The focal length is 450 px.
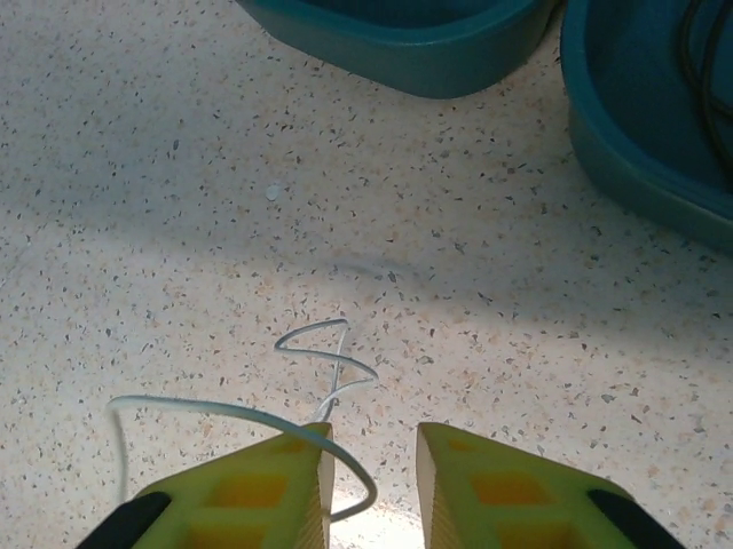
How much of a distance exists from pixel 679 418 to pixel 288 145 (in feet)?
0.654

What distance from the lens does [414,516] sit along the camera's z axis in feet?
0.611

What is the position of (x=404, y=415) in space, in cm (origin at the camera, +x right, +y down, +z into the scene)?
(1.6, 5.8, 19.1)

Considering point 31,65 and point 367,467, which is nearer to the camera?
point 367,467

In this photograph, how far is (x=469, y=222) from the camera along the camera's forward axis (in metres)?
0.190

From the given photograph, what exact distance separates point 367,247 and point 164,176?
11.8 cm

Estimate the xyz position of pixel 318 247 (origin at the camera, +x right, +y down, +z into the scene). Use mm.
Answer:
(-23, -15, 207)

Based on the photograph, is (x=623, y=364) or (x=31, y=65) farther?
(x=31, y=65)

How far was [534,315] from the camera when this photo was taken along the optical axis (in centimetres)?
18.0

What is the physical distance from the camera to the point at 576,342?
175 millimetres

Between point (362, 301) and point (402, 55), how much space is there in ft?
0.329

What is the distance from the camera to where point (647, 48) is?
17.2cm

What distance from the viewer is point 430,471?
74 mm

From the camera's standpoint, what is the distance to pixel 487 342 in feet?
0.605

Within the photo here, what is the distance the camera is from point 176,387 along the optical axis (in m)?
0.221

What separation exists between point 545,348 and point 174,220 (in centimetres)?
18.7

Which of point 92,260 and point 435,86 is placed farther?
point 92,260

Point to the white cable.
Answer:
(337, 357)
